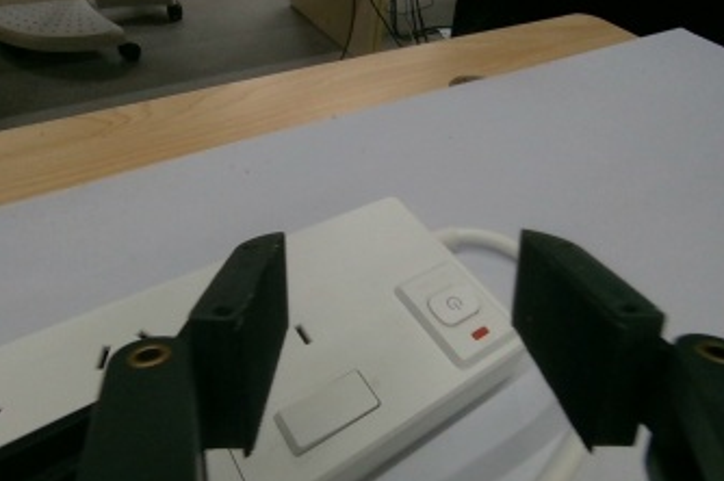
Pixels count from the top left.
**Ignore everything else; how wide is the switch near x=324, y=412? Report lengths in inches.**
About 0.5in.

